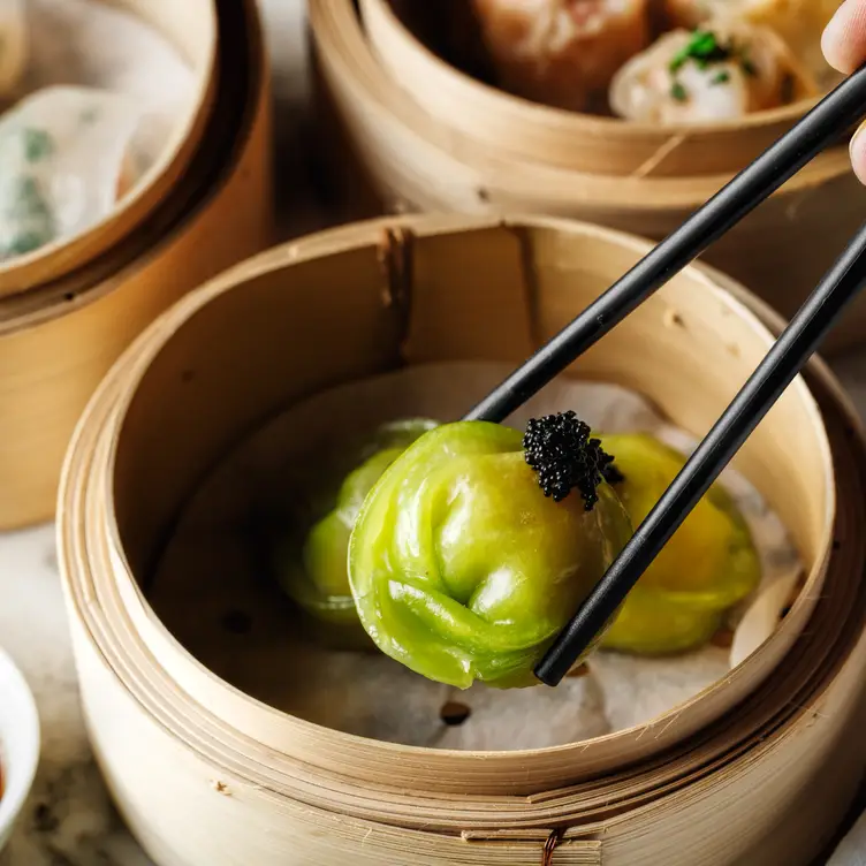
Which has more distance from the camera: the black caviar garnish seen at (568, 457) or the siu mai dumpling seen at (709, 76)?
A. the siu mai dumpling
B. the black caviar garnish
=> A.
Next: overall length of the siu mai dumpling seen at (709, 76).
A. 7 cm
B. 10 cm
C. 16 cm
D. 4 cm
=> D.
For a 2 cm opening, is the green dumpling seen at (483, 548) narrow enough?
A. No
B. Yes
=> A.
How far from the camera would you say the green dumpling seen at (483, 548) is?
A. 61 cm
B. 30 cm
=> B.
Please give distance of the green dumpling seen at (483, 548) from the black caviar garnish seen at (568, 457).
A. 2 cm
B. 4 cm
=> A.
